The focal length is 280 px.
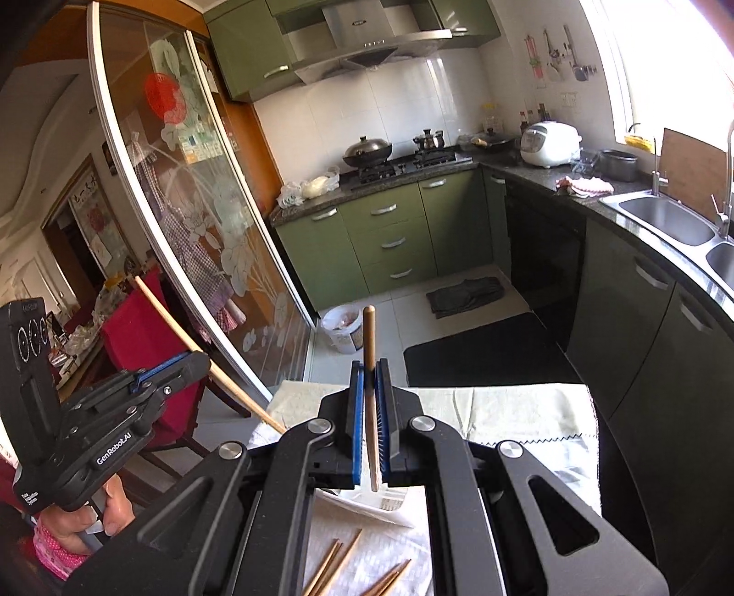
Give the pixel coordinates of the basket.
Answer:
(390, 502)

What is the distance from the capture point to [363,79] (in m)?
1.522

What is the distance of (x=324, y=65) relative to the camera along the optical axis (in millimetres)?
1211

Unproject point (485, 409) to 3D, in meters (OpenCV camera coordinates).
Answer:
(0.195, 0.173, 0.406)

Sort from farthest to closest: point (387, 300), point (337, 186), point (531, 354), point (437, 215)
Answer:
point (387, 300) → point (337, 186) → point (437, 215) → point (531, 354)

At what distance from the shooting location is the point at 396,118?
1.694 meters

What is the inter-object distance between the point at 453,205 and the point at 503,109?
0.911 meters

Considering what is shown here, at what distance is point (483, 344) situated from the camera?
1.372 meters

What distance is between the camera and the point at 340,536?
302mm

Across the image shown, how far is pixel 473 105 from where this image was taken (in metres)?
1.615

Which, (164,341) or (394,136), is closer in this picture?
(164,341)

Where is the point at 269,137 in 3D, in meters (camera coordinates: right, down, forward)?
(-0.696, -1.210, 1.732)

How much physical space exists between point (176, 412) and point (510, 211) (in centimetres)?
181.3

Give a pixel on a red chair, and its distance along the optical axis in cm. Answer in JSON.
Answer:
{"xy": [152, 339], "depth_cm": 86.5}

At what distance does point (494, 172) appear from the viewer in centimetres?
124.4

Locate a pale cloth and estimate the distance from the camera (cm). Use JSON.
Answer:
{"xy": [518, 412], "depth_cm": 37.6}

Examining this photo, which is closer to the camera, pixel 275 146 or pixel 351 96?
pixel 351 96

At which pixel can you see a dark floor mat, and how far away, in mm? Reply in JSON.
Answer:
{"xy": [486, 353], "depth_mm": 1324}

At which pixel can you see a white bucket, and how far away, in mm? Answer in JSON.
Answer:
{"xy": [341, 328], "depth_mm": 1561}

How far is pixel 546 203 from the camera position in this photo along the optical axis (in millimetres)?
889

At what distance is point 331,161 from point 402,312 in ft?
3.887

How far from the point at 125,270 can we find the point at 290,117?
235.4 centimetres
